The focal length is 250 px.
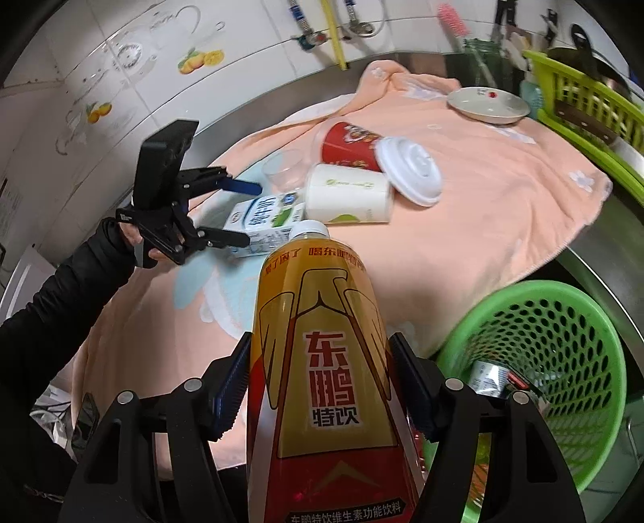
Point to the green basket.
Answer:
[571,322]

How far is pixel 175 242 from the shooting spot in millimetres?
200

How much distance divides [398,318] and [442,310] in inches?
1.61

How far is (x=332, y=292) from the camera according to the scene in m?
0.106

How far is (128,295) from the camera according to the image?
0.360m

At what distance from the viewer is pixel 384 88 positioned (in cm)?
49.7

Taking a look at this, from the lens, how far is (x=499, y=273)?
0.693 feet

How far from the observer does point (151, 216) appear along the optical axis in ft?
0.662

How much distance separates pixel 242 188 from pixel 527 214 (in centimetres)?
35.3

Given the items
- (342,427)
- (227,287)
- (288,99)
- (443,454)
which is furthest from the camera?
(288,99)

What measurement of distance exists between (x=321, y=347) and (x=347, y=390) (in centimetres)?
1.9

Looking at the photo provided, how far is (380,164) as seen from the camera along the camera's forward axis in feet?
0.749

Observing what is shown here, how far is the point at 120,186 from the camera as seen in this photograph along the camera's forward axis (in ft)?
1.319

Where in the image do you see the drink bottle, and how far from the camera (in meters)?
(322, 362), 0.084 meters

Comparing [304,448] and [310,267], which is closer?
[304,448]

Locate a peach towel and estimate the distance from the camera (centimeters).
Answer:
(502, 209), 21.7 centimeters

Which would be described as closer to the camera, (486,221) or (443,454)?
(443,454)

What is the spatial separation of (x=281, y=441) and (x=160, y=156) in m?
0.225

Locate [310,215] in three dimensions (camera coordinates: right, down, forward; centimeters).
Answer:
(-1.1, -6.2, 26.1)

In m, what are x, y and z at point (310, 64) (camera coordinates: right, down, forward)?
(-0.024, -0.498, 0.436)
